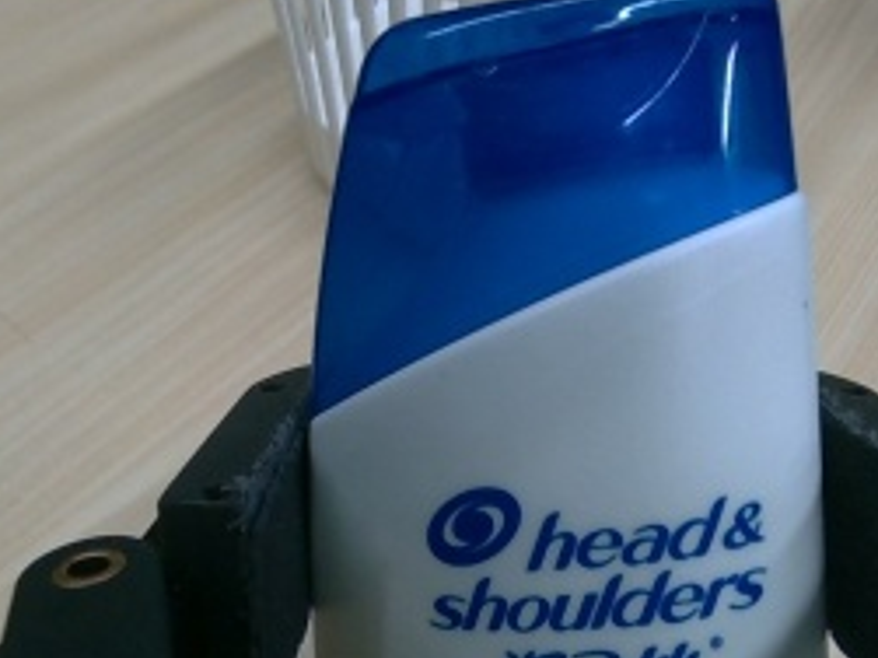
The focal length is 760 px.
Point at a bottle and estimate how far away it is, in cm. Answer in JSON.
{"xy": [564, 446], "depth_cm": 7.1}
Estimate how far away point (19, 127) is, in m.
0.253
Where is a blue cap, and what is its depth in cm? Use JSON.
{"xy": [571, 117], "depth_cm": 7.0}
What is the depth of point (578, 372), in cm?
7.0
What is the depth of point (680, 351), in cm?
7.0
